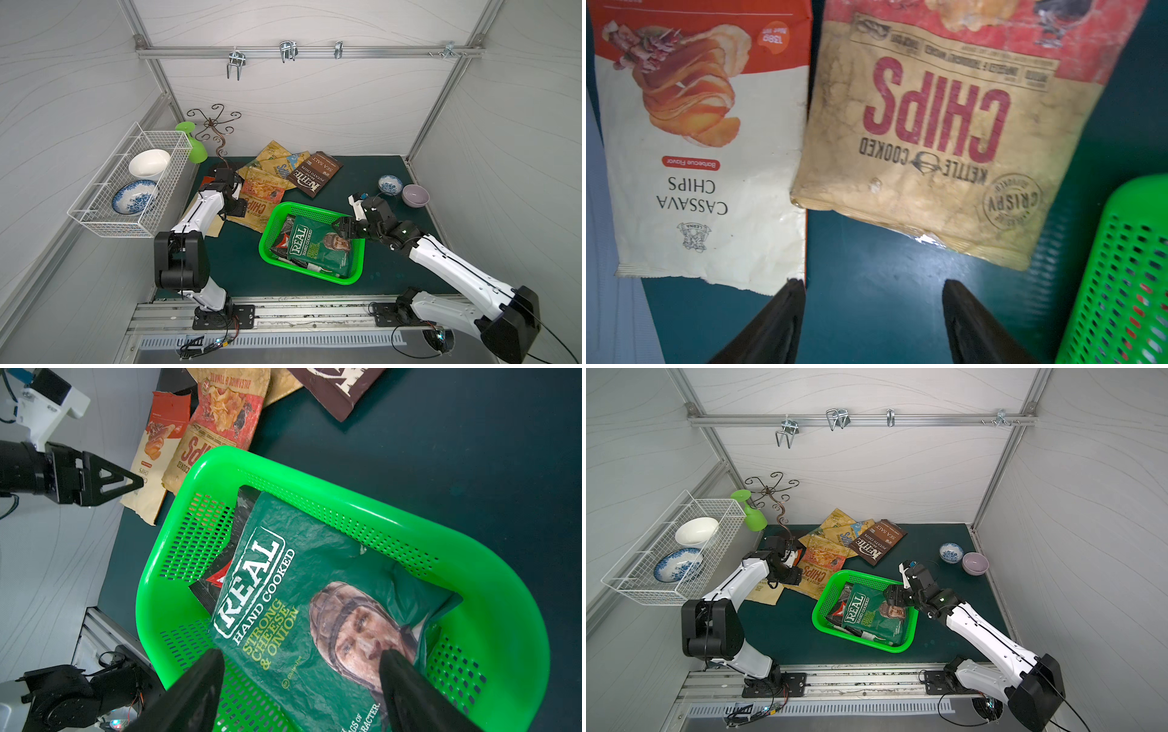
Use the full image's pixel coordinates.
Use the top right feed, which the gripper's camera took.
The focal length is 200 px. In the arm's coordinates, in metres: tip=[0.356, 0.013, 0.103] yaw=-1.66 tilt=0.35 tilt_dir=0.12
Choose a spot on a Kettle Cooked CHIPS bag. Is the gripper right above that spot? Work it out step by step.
Kettle Cooked CHIPS bag: pixel (932, 142)
Going straight down, the gripper lands at: (881, 226)
Offset right in the picture ≈ 0.040 m
Offset up in the picture ≈ 0.068 m
Picture right, in the arm's axes = (cos(yaw), sin(yaw)) = (cos(-1.66), sin(-1.66)) = (-0.089, -0.996)
Picture up, in the arm's axes = (-sin(yaw), cos(yaw)) = (0.996, -0.089)
Move = offset right × picture right + offset up × picture up = 0.040 × (-0.089, -0.996) + 0.068 × (0.996, -0.089) = (0.064, -0.046) m
Goal = tip + move = (0.356, 0.013) + (0.064, -0.046) = (0.420, -0.033) m
Distance to move = √(0.064² + (-0.046)²) = 0.079 m
Lined up (within 0.02 m)? 0.079 ≥ 0.02, so no
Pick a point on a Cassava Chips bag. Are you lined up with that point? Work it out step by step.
Cassava Chips bag: pixel (705, 189)
Going straight down, the gripper lands at: (881, 226)
Offset right in the picture ≈ -0.154 m
Offset up in the picture ≈ 0.030 m
Picture right, in the arm's axes = (cos(yaw), sin(yaw)) = (cos(-1.66), sin(-1.66)) = (-0.089, -0.996)
Picture up, in the arm's axes = (-sin(yaw), cos(yaw)) = (0.996, -0.089)
Move = offset right × picture right + offset up × picture up = -0.154 × (-0.089, -0.996) + 0.030 × (0.996, -0.089) = (0.044, 0.151) m
Goal = tip + move = (0.356, 0.013) + (0.044, 0.151) = (0.400, 0.164) m
Distance to move = √(0.044² + 0.151²) = 0.157 m
Lined up (within 0.02 m)? 0.157 ≥ 0.02, so no
